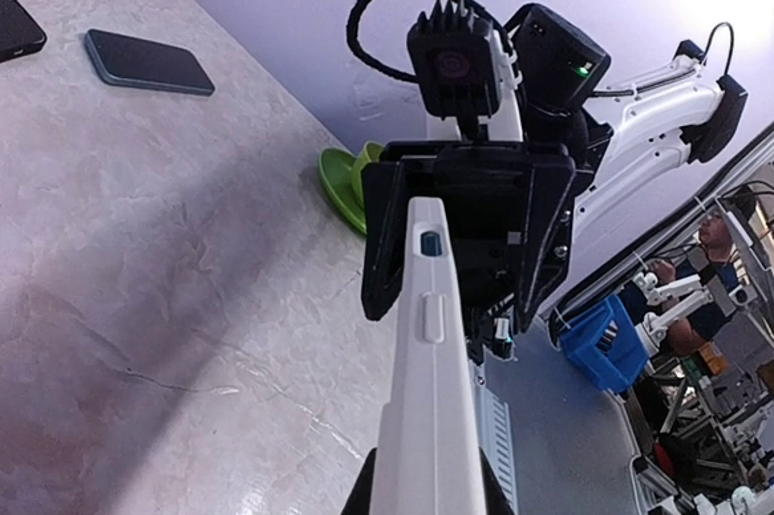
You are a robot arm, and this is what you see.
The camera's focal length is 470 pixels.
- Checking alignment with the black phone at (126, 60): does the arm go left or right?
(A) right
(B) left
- B
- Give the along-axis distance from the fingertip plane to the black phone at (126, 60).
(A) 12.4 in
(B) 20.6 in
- A
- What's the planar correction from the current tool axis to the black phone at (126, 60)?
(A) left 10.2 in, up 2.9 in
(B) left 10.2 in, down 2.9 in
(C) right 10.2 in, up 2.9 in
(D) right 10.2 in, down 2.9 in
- A
